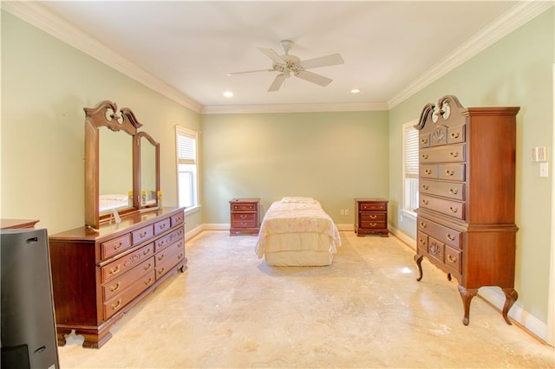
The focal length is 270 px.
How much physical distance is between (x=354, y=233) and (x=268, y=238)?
243cm

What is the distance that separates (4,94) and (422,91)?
4688 millimetres

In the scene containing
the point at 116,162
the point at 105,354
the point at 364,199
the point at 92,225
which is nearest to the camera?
the point at 105,354

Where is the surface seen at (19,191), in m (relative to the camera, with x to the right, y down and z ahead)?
(-1.97, 0.06, 2.04)

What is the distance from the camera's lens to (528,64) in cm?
216

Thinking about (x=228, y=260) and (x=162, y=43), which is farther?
(x=228, y=260)

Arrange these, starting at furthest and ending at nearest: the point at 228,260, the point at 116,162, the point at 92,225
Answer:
the point at 228,260, the point at 116,162, the point at 92,225

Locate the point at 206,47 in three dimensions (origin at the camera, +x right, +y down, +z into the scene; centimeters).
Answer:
(-75, -146, 284)

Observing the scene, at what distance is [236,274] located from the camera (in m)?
3.42

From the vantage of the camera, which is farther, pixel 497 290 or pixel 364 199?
pixel 364 199

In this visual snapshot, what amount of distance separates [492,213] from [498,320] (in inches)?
37.2

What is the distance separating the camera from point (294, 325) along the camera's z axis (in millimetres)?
2283

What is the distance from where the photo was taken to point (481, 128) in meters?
2.18

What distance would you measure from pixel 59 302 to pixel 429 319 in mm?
3063

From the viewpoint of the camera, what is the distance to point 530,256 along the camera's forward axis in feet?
7.05

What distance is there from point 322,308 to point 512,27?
9.87ft

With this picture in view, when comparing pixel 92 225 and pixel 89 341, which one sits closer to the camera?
pixel 89 341

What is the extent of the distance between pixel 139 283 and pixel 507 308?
3.27 metres

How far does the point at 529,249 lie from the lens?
7.09 ft

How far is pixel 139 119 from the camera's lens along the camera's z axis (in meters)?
3.52

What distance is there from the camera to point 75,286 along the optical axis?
204 centimetres

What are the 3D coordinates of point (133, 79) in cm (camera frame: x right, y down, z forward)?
(-183, -134, 340)

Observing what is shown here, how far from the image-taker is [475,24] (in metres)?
2.44
